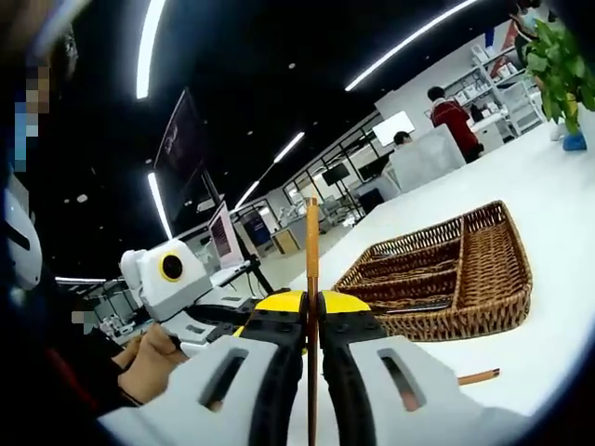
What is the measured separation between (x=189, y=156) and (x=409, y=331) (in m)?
0.847

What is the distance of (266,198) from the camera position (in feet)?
18.153

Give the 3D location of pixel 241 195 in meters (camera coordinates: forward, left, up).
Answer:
(5.259, 1.849, 0.365)

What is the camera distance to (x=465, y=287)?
0.639 feet

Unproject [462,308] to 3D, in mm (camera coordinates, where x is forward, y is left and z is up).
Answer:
(167, -194, -125)

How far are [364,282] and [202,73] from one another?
2594mm

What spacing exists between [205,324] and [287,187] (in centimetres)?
542.7

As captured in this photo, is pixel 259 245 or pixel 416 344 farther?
pixel 259 245

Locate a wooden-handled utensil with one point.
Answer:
(311, 251)

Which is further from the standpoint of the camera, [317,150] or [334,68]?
[317,150]

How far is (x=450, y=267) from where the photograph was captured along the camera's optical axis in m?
0.267

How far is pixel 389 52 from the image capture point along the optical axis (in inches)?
97.99

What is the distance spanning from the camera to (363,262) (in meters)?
0.425

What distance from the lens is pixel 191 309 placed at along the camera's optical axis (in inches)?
5.79

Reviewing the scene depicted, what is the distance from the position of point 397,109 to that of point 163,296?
532.9 cm

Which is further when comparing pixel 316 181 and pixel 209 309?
pixel 316 181

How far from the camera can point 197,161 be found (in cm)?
64.3

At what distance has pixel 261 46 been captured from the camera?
1750 mm
